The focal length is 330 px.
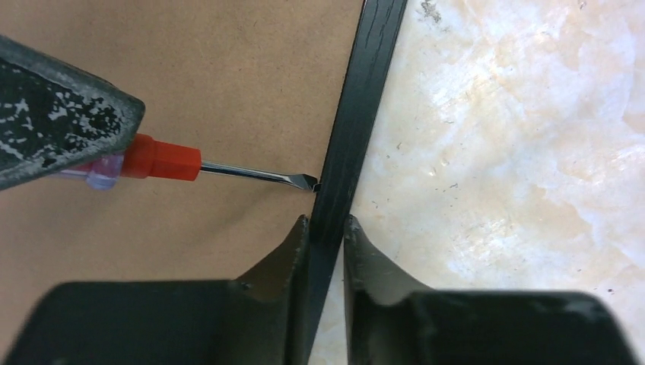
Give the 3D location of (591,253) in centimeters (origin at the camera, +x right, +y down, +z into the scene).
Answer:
(11.6, 3.1, 14.3)

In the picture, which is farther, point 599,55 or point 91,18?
point 91,18

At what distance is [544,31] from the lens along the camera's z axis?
0.421 ft

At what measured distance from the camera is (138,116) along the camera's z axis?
0.253ft

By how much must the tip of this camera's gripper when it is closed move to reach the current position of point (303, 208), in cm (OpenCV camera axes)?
(-1.2, -0.7, 1.1)

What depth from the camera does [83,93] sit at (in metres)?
0.068

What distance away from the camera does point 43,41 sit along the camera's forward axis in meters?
0.161

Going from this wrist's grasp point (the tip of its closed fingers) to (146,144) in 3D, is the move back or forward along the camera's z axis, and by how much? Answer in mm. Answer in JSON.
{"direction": "back", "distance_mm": 61}

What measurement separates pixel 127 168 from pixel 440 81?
121 millimetres

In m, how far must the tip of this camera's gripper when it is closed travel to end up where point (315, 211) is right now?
0.010

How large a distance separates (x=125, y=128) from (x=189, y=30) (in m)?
0.095

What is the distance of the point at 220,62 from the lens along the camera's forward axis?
15.3 cm

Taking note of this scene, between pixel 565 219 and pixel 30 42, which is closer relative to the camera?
pixel 565 219

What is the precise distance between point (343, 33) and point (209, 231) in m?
0.119

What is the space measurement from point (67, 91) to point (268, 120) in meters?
0.094

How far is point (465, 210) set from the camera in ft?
0.490

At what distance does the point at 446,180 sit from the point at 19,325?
11.21 inches

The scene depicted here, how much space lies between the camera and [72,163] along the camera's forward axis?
7.0cm

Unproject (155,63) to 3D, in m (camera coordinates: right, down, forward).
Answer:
(-0.081, -0.056, 0.154)

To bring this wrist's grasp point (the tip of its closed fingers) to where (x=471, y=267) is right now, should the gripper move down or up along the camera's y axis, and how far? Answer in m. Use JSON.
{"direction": "down", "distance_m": 0.021}

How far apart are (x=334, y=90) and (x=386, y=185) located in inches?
1.95

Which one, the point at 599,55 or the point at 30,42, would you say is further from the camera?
the point at 30,42

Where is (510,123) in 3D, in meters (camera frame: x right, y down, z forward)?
(0.077, -0.025, 0.138)

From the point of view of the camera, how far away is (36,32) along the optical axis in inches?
6.31

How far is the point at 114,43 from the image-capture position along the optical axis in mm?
155
